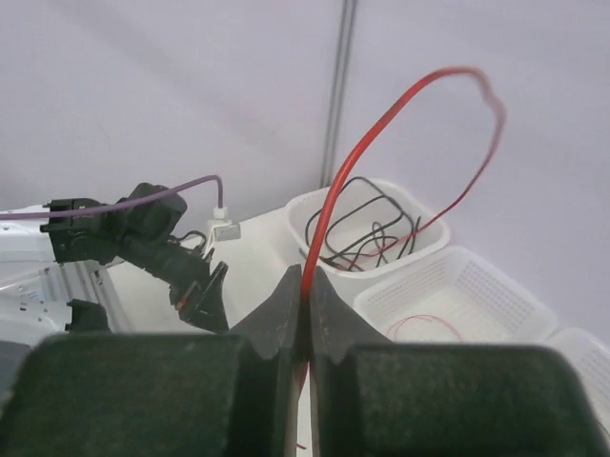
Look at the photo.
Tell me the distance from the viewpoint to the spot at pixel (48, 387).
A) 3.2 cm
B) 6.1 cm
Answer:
A) 3.2 cm
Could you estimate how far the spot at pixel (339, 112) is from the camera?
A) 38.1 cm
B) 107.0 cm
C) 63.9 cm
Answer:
B) 107.0 cm
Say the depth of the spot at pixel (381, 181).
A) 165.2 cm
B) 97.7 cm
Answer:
B) 97.7 cm
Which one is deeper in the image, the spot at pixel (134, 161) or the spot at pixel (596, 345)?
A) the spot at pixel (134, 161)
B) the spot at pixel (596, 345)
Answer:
A) the spot at pixel (134, 161)
